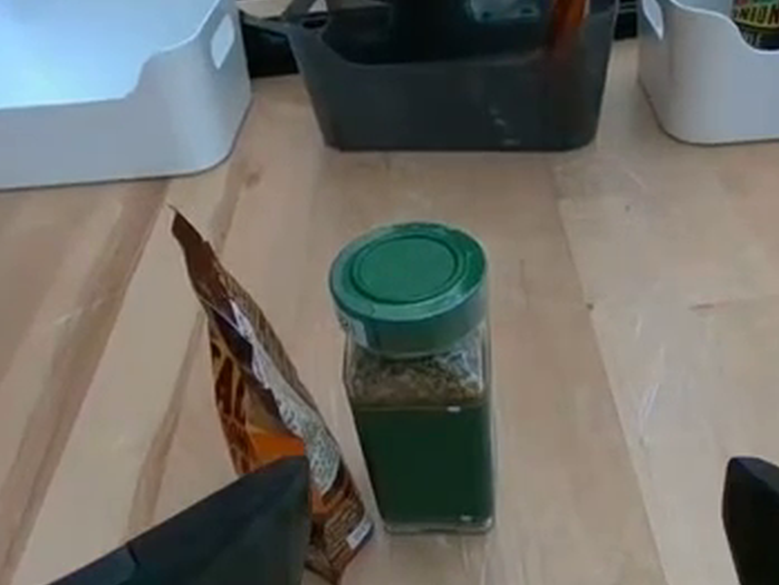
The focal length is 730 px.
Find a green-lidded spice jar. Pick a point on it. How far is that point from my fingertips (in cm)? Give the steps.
Where the fingertips would meet: at (519, 485), depth ≈ 10.9 cm
Green-lidded spice jar: at (416, 380), depth ≈ 20.7 cm
Forward = object depth - fingertip depth = 20.7 - 10.9 = 9.8 cm
Right of the fingertips ≈ -2.0 cm
Down from the fingertips ≈ -1.3 cm
Total distance = sqrt(forward^2 + right^2 + down^2) = sqrt(9.8^2 + (-2.0)^2 + (-1.3)^2) = 10.1 cm
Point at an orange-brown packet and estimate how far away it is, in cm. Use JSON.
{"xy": [264, 411], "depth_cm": 18.9}
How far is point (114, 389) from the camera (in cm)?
33.1
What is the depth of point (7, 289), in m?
0.393
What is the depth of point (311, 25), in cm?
45.4
